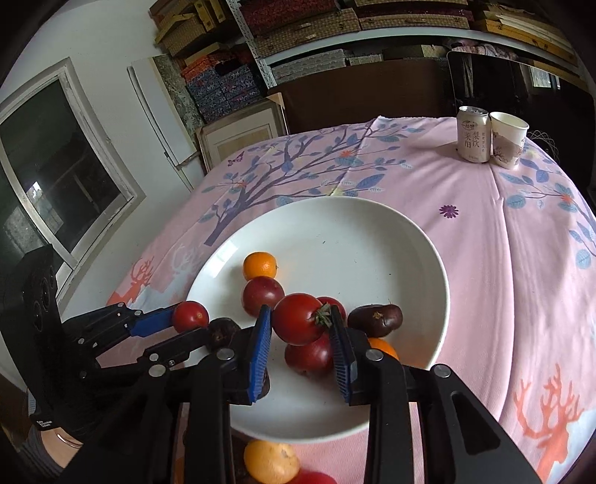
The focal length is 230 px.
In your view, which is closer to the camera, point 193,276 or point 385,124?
point 193,276

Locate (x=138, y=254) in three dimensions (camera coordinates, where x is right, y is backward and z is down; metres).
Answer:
(-0.935, -1.086, 0.001)

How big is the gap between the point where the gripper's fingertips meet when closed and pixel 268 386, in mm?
79

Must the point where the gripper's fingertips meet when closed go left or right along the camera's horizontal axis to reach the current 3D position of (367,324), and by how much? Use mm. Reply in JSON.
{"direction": "right", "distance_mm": 45}

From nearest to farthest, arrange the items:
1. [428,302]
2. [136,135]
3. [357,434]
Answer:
[357,434], [428,302], [136,135]

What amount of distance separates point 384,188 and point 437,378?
29.8 centimetres

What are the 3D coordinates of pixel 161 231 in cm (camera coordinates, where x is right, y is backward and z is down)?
(-32.6, -46.9, -5.4)

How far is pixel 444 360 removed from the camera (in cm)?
14.2

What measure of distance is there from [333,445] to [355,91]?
1222 mm

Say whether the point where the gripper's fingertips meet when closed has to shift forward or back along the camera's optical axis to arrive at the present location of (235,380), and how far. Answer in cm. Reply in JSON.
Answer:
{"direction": "back", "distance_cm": 6.1}

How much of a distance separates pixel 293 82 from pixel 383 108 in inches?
18.98

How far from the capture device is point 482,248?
188 millimetres

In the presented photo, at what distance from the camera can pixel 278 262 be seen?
0.27 meters

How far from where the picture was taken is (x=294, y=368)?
154 mm

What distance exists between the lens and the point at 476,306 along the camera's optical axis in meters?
0.16

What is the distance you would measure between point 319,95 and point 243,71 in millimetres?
522

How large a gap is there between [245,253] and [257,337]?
0.667ft

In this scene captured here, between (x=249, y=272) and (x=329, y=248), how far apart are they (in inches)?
3.65

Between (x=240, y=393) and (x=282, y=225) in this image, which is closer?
(x=240, y=393)

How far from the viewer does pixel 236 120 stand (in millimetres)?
1156

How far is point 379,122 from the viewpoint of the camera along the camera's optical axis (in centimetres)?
48.0

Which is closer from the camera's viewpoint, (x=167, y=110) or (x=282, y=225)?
(x=282, y=225)

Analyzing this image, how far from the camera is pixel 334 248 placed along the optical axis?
25.3cm

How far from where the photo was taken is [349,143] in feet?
1.47

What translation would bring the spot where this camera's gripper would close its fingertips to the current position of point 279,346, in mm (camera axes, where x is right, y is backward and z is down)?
(-20, -67, 48)

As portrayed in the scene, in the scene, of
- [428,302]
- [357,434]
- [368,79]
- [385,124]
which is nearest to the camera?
[357,434]

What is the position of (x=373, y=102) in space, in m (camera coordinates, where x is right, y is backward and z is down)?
(0.351, -0.892, -0.728)
